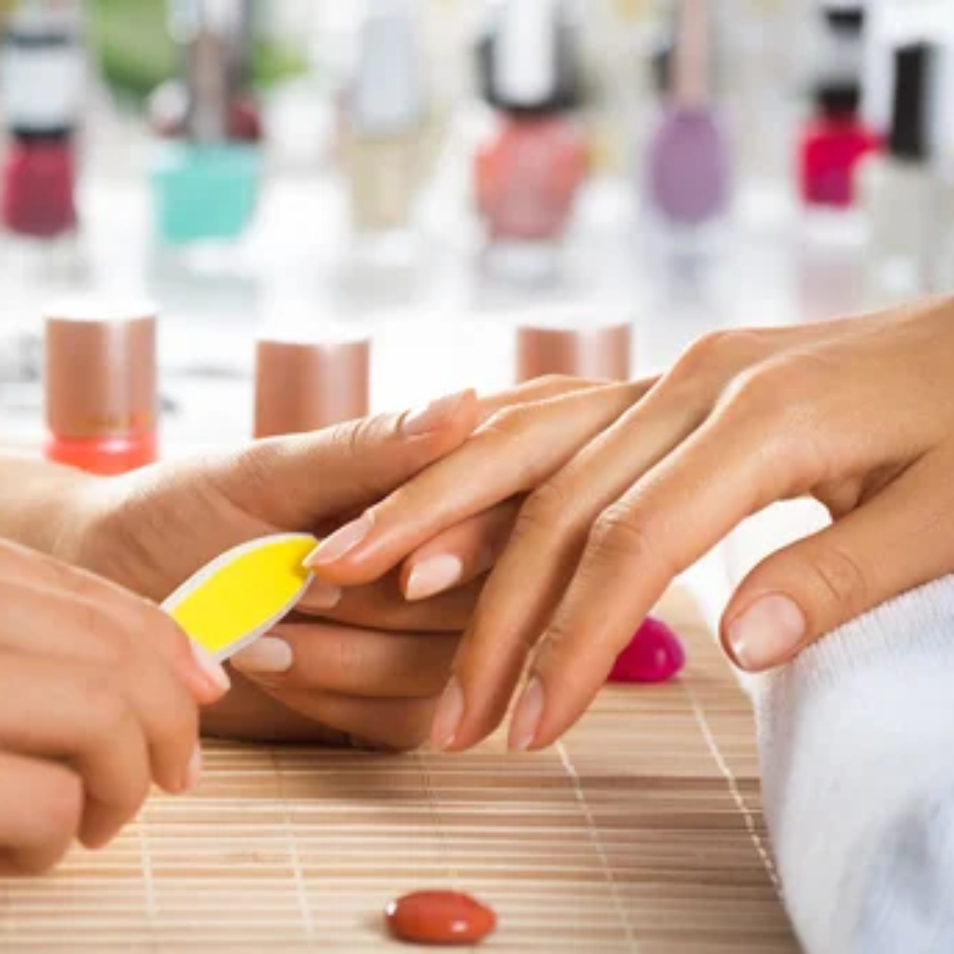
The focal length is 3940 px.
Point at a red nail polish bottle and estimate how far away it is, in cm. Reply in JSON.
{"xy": [40, 123], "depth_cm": 103.5}
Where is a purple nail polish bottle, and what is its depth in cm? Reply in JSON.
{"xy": [691, 106], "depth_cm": 110.6}
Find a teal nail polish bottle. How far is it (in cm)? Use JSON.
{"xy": [209, 98], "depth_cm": 108.8}
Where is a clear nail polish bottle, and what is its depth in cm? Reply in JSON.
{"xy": [384, 84], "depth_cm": 107.9}
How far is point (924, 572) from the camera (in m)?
0.672
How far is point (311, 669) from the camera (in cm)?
68.7
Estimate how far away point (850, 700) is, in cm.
64.1
